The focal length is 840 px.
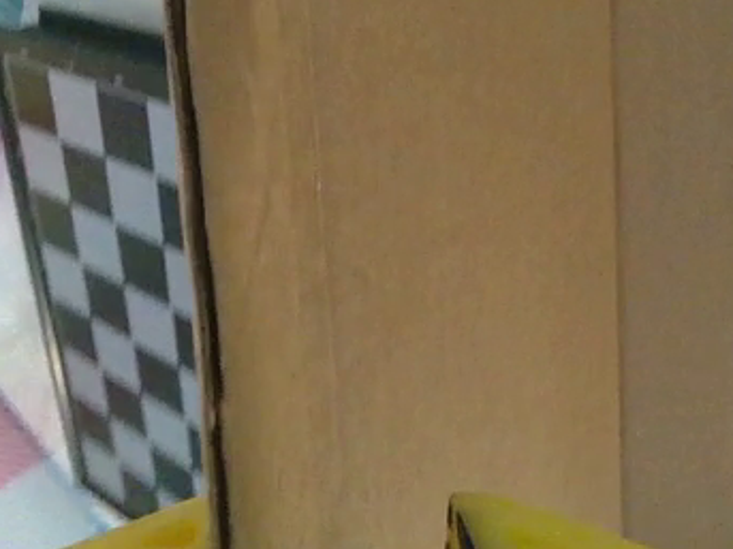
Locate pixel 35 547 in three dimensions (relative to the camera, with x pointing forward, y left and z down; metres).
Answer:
(0.768, 0.302, 0.249)

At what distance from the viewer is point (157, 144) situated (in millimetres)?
403

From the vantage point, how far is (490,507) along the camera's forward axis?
3.42 inches

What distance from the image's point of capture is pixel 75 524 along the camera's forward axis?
796 mm

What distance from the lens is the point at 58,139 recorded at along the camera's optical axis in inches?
17.88

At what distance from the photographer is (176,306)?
0.452 metres

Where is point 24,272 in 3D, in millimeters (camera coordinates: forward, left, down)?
(644, 266, -2)

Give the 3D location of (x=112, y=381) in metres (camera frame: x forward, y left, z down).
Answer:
(0.534, 0.162, 0.068)

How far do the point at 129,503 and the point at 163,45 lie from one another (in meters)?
0.339

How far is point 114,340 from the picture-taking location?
20.05 inches

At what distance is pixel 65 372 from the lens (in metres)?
0.571

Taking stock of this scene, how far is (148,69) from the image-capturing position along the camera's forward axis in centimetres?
38.4

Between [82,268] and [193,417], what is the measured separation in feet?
0.364

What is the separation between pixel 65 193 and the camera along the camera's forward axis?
0.473 metres
